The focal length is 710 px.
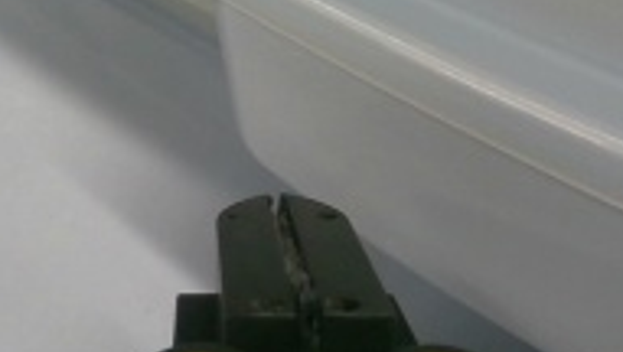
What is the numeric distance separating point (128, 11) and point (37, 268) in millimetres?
105

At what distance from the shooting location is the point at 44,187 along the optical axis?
0.635 ft

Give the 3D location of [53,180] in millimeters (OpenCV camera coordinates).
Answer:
(-74, 1, 195)

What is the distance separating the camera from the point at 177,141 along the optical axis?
20.4 centimetres

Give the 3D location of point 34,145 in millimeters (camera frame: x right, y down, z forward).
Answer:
(-83, -9, 204)

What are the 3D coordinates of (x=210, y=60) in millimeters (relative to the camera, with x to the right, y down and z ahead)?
(-33, -37, 225)

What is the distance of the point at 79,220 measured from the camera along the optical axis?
0.186 m

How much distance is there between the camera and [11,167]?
0.651ft

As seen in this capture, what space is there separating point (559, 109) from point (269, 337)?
0.132 ft

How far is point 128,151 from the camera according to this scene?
7.94 inches

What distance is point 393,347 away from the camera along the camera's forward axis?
78 millimetres

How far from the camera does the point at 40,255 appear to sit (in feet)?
0.587

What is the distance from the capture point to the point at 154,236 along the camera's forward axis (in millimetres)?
183

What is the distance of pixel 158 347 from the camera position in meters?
0.161

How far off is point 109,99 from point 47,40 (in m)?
0.040

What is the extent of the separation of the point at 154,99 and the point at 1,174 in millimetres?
51
